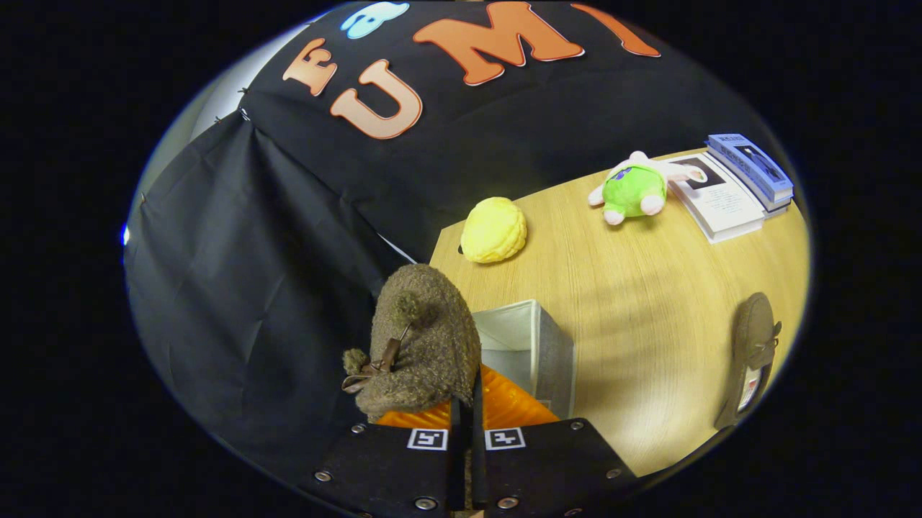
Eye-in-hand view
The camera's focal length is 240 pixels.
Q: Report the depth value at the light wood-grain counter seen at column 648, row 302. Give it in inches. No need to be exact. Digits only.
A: 11
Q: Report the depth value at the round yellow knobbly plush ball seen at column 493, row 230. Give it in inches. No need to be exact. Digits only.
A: 20
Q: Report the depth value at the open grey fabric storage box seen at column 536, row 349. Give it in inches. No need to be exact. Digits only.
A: 8
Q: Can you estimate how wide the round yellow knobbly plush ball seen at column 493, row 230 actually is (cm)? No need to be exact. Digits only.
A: 15
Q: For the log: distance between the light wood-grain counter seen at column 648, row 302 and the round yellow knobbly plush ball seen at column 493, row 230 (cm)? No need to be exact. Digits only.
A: 35
